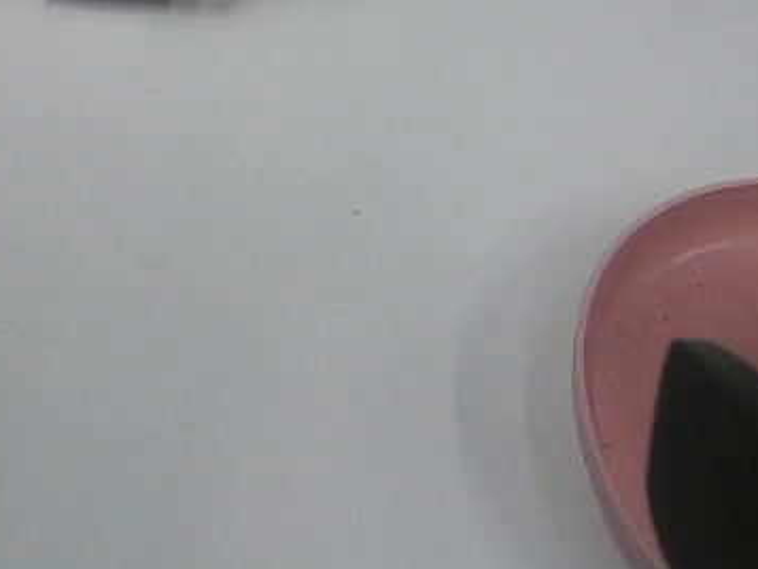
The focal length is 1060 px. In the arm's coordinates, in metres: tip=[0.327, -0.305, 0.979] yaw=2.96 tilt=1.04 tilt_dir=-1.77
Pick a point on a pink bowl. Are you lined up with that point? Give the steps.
Pink bowl: pixel (699, 325)
Spot straight below the gripper: below the picture
Offset right in the picture ≈ 0.149 m
Offset up in the picture ≈ 0.144 m
Picture right, in the arm's axes = (cos(yaw), sin(yaw)) = (cos(2.96), sin(2.96)) = (-0.984, 0.181)
Picture up, in the arm's axes = (-sin(yaw), cos(yaw)) = (-0.181, -0.984)
Move = offset right × picture right + offset up × picture up = 0.149 × (-0.984, 0.181) + 0.144 × (-0.181, -0.984) = (-0.173, -0.115) m
Goal = tip + move = (0.327, -0.305) + (-0.173, -0.115) = (0.154, -0.420) m
Length of the move = √((-0.173)² + (-0.115)²) = 0.208 m
Lined up (within 0.02 m)? 0.208 ≥ 0.02, so no
